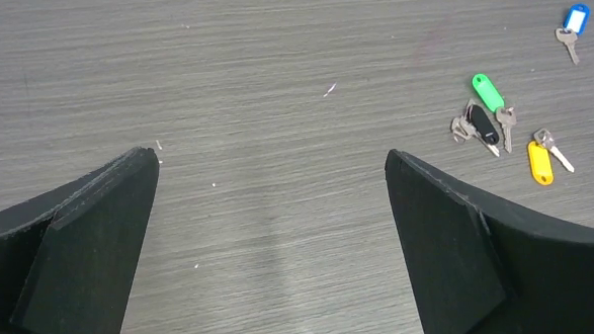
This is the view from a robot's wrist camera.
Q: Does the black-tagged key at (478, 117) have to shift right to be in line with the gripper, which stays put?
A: no
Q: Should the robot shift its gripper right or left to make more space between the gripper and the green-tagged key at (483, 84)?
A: left
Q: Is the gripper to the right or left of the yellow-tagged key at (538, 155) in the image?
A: left
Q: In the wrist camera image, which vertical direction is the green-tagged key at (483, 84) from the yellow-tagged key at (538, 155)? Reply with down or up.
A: up
